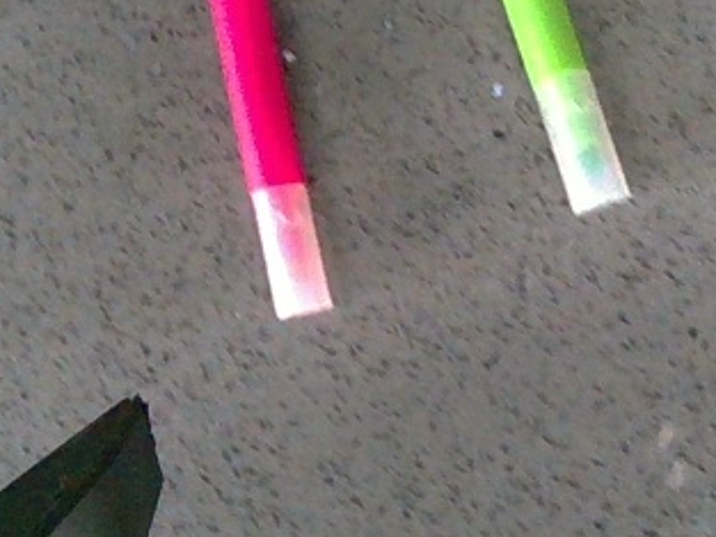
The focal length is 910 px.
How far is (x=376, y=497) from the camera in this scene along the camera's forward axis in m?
0.25

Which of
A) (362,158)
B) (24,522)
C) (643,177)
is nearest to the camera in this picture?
(24,522)

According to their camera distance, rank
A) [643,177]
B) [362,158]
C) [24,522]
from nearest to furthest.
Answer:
[24,522], [643,177], [362,158]

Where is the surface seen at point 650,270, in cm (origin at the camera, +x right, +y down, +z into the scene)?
(7.5, 0.1, 22.9)

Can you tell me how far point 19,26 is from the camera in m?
0.28

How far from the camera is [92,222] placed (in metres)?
0.27

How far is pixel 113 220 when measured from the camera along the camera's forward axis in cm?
27.2

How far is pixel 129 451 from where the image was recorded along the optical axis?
0.313 feet

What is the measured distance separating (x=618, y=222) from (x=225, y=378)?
4.59 inches

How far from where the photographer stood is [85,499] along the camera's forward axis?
0.09 metres

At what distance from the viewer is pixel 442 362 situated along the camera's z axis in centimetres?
24.4

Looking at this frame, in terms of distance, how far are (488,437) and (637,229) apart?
0.220 feet

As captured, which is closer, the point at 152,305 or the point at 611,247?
the point at 611,247

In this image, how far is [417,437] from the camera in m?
0.25

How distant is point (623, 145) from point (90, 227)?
154 mm

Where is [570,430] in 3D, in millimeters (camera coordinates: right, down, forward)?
(55, 42, 235)

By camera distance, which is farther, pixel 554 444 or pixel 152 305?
pixel 152 305

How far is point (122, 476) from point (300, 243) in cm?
15.5

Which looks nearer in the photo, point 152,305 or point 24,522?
point 24,522

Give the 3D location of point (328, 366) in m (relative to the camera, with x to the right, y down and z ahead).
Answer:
(-0.008, 0.027, 0.253)

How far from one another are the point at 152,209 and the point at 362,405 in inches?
3.28

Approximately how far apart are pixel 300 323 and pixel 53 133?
9.5 centimetres

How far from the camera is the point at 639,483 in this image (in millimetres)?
230
